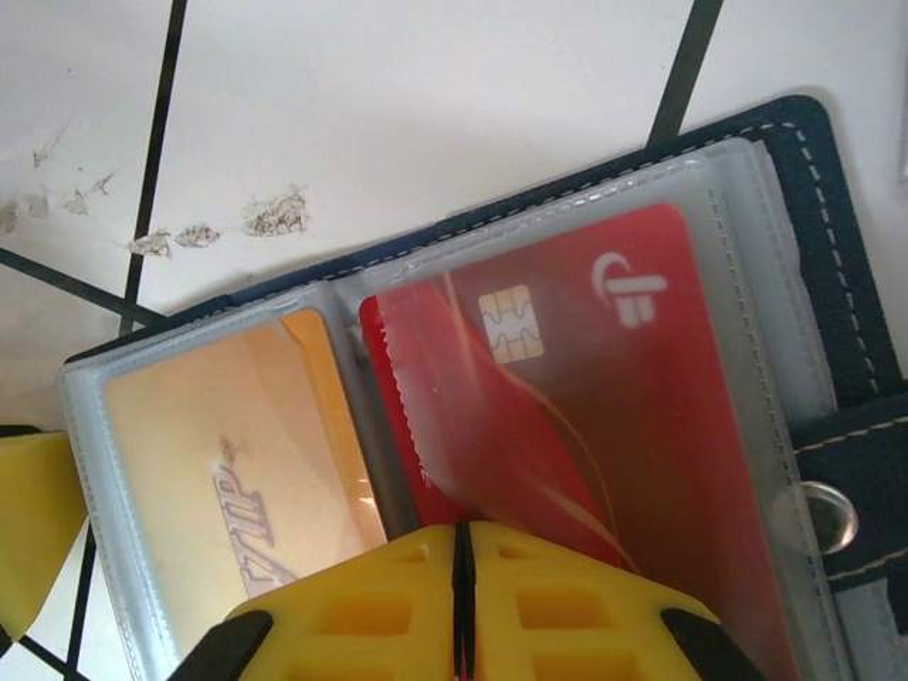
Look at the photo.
I need to know whether the card holder near column 839, row 256 is less than 10 centimetres from the hand's fingertips.
A: Yes
B: No
A
How far are the pincers' tips from the red card near column 610, row 383?
A: 7.0 centimetres
B: 23.6 centimetres
C: 12.8 centimetres
D: 3.8 centimetres
D
